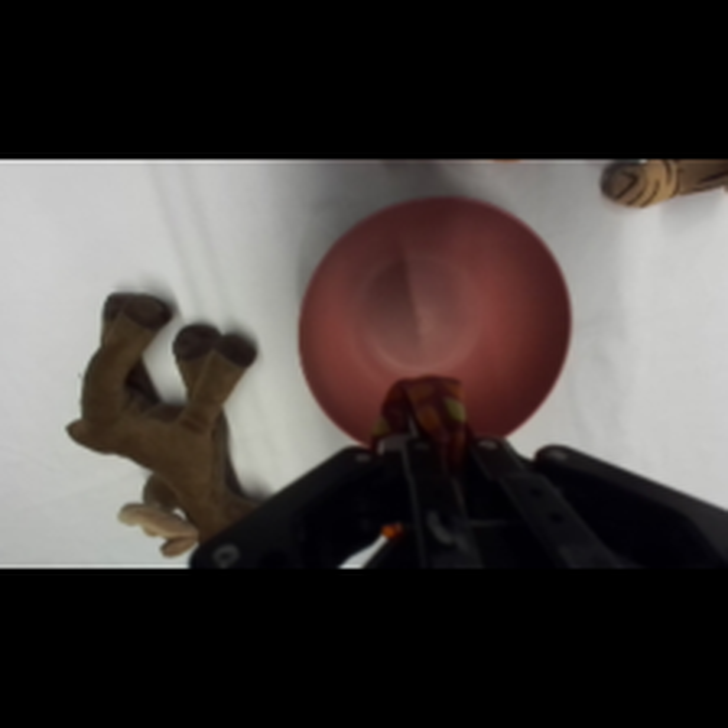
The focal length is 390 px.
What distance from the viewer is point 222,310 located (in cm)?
31.2

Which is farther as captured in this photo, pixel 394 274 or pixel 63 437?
pixel 63 437

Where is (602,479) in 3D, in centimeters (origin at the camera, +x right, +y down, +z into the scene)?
(6.1, 2.8, 10.1)

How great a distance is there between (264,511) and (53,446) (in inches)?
14.54

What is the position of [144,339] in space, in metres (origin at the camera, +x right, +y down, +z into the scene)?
(-0.161, -0.021, 0.287)

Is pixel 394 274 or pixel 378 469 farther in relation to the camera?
pixel 394 274

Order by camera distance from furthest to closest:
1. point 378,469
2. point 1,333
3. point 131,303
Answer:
1. point 1,333
2. point 131,303
3. point 378,469

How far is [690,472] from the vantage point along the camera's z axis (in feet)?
1.145

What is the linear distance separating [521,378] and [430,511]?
0.740ft

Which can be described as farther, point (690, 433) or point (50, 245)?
point (690, 433)

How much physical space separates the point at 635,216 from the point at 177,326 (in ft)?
1.173

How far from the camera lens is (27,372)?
331 mm

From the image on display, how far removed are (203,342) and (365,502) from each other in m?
0.239

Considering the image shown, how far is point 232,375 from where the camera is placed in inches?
11.89

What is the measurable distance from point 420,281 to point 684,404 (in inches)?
9.69

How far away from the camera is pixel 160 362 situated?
32.6 cm

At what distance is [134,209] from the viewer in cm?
29.0

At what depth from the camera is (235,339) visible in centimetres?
30.8

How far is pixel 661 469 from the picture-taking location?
34.8 centimetres

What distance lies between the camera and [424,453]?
0.356 feet

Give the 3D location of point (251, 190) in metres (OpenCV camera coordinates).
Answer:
(-0.082, -0.130, 0.285)

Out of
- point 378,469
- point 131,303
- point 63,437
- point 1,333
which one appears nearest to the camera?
point 378,469
